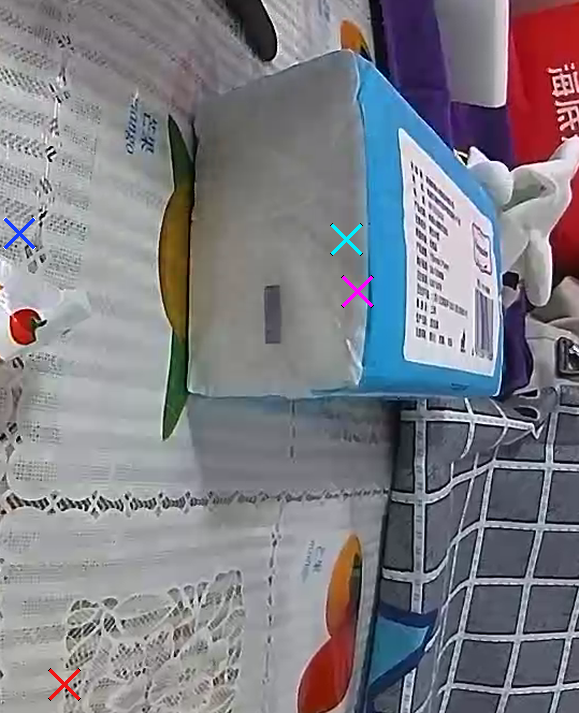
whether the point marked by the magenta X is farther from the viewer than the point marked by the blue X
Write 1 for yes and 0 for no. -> 1
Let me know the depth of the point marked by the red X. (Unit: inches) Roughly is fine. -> Approx. 6 inches.
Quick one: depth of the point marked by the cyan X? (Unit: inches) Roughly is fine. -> Approx. 6 inches.
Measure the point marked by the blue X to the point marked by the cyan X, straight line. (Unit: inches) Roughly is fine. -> Approx. 3 inches.
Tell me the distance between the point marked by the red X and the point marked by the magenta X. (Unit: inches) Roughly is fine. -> Approx. 5 inches.
